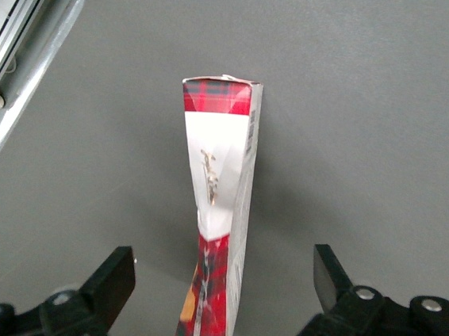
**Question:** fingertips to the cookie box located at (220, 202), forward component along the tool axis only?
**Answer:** around 0.9 inches

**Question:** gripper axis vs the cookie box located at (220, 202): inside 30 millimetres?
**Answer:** yes

